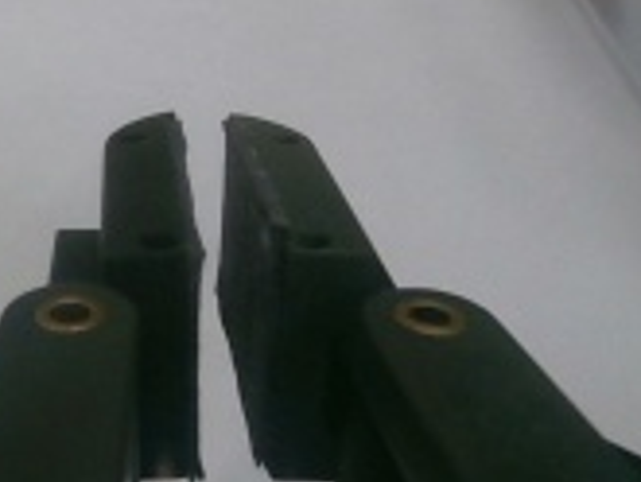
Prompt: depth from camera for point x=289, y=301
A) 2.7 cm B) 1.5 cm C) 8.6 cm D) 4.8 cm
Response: C

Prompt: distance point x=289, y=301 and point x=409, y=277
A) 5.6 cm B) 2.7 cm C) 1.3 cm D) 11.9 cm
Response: D

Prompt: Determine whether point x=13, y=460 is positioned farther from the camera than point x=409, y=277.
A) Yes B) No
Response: B

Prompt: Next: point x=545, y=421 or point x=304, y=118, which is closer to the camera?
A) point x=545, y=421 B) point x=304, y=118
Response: A

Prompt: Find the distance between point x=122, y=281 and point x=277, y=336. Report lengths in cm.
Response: 1.7 cm

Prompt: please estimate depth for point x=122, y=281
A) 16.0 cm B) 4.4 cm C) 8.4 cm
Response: C

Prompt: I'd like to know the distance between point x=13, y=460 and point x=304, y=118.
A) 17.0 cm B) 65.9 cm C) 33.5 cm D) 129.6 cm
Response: A

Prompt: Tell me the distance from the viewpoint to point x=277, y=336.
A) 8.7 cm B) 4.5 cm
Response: A

